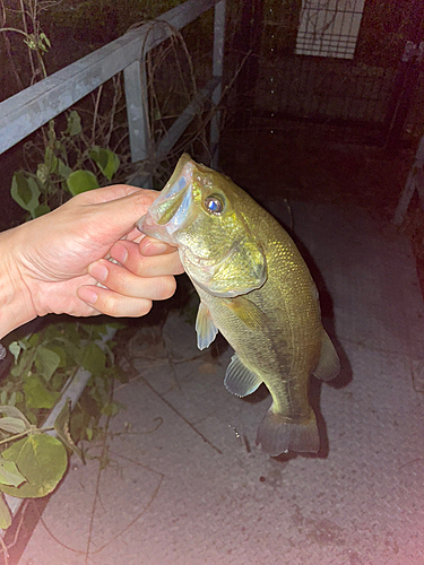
What's the minimum gripper opening that fits around the metal fence post near (137,109)?
A) 0.06 m
B) 0.18 m
C) 0.13 m
D) 0.09 m
A) 0.06 m

